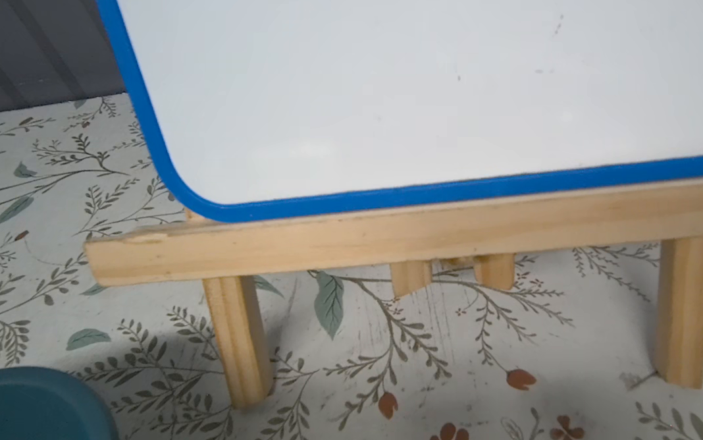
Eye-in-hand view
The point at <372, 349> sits 8.1 in from the camera.
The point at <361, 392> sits 7.5 in from the camera.
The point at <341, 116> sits 5.2 in from the camera.
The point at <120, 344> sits 9.6 in from the camera.
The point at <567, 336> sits 7.2 in from the camera.
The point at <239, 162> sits 5.7 in from the camera.
